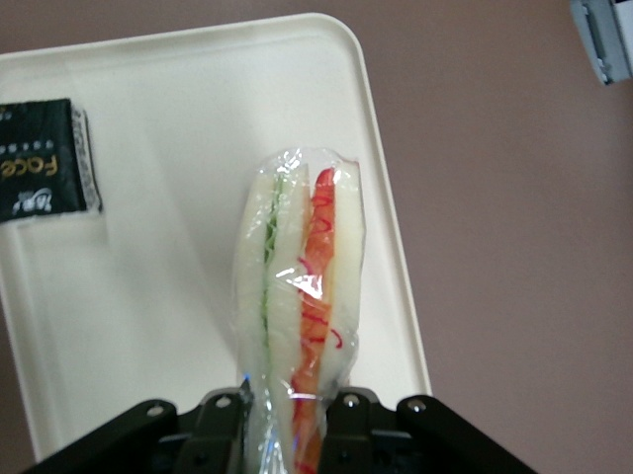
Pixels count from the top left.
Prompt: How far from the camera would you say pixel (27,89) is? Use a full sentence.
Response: From where the picture was taken, pixel (27,89) is about 25.4 cm away.

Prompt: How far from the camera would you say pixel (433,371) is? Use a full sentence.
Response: From where the picture was taken, pixel (433,371) is about 28.8 cm away.

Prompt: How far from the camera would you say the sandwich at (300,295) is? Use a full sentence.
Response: From where the picture was taken, the sandwich at (300,295) is about 12.7 cm away.

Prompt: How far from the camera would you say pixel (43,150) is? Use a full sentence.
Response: From where the picture was taken, pixel (43,150) is about 23.1 cm away.

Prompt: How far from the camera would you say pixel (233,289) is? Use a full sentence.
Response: From where the picture was taken, pixel (233,289) is about 26.9 cm away.

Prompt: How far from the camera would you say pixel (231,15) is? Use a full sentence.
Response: From where the picture was taken, pixel (231,15) is about 27.2 cm away.

